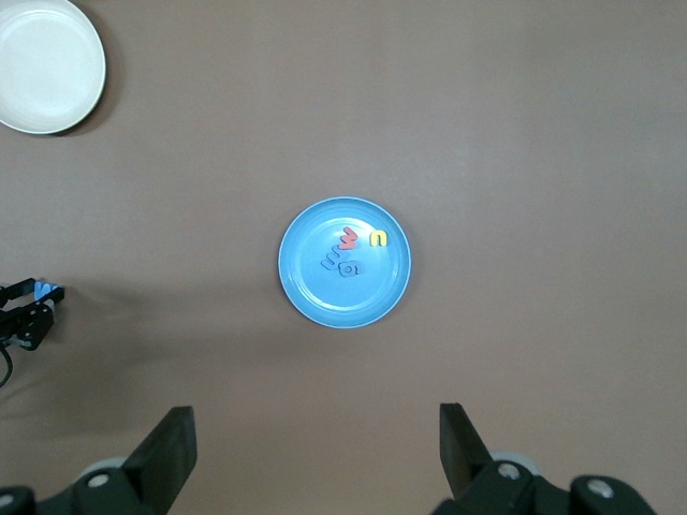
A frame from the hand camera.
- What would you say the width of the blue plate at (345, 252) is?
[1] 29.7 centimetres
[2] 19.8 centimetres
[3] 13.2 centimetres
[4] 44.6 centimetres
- [2] 19.8 centimetres
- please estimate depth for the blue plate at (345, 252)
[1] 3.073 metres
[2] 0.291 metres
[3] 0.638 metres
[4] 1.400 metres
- [3] 0.638 metres
